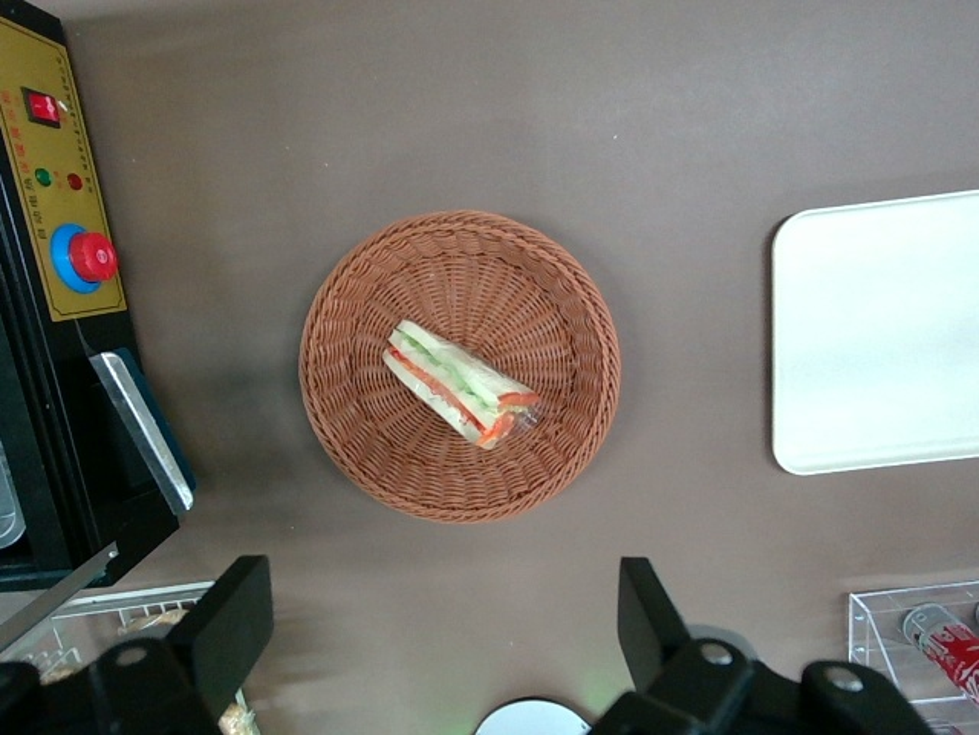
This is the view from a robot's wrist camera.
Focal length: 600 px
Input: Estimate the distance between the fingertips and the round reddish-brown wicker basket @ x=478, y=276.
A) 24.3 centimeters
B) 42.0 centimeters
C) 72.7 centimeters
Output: B)
